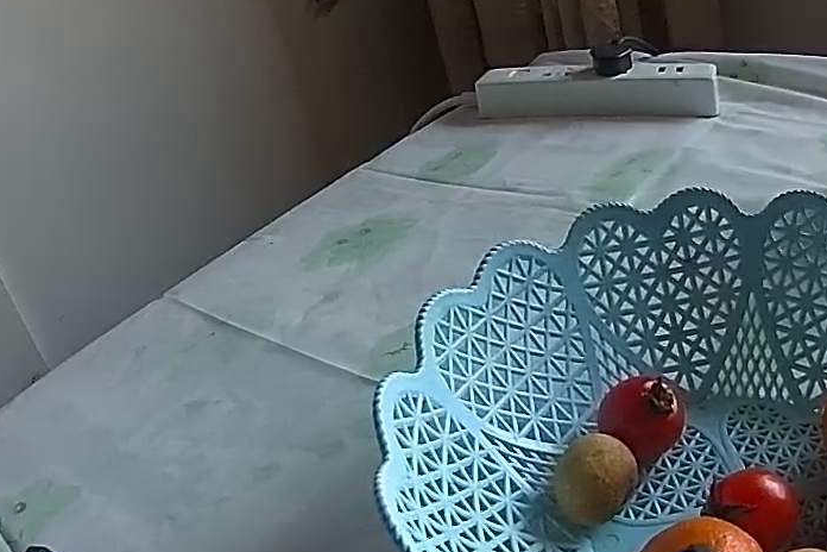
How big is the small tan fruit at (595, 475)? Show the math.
Physical size ~ 2.7 cm
Edge pixels: (570, 521), (616, 439)
Apparent size = sqrt((616 - 570)**2 + (521 - 439)**2) = 94 px
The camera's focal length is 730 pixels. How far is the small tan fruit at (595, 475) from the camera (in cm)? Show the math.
Distance = focal length * physical size / apparent size = 730 * 2.7 / 94 = 21.0 cm
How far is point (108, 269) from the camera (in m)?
0.696
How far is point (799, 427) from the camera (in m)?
0.216
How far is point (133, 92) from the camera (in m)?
0.665
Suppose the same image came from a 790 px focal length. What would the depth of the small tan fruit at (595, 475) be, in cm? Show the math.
Distance = focal length * physical size / apparent size = 790 * 2.7 / 94 = 22.7 cm
